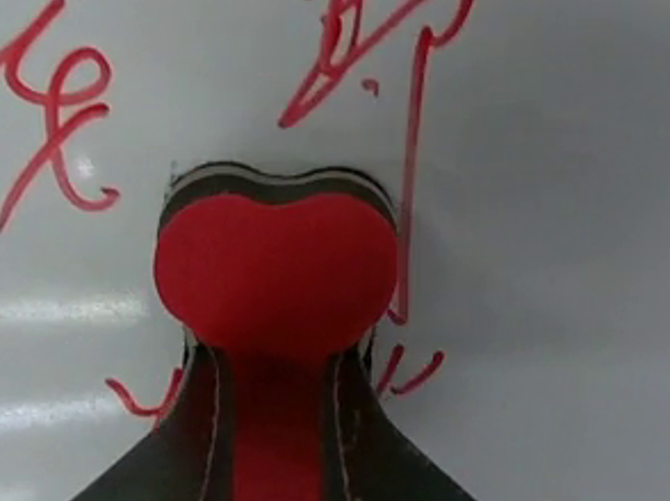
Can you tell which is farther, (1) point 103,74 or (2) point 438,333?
(2) point 438,333

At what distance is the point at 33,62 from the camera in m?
0.14

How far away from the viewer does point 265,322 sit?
138mm

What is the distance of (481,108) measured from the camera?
0.15 m

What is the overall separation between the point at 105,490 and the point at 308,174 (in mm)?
72

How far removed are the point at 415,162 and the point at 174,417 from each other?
2.52 inches

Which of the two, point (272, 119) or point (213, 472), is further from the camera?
point (272, 119)

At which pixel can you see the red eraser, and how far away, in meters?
(270, 281), 0.136 meters

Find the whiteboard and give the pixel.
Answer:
(652, 51)

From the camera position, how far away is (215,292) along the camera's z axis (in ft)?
0.45

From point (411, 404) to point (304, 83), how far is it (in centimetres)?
6.6

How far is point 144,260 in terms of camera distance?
151 millimetres

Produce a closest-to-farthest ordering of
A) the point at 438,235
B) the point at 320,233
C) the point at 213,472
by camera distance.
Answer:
the point at 213,472 < the point at 320,233 < the point at 438,235

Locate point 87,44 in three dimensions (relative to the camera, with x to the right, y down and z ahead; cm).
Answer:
(-3.8, -3.2, 13.5)

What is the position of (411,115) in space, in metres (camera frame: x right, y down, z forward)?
(0.012, -0.022, 0.147)

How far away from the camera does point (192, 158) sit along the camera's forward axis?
0.14 meters

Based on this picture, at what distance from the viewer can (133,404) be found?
0.16m

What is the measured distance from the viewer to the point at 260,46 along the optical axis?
0.454 ft
